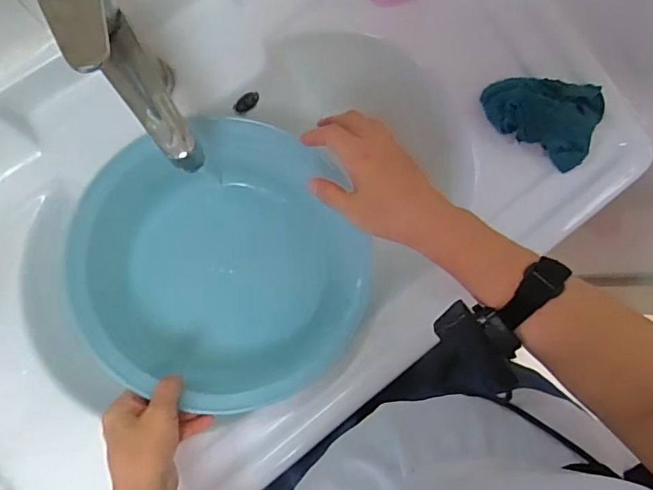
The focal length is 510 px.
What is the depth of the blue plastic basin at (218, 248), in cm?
53.9
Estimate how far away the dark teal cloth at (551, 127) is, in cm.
55.2
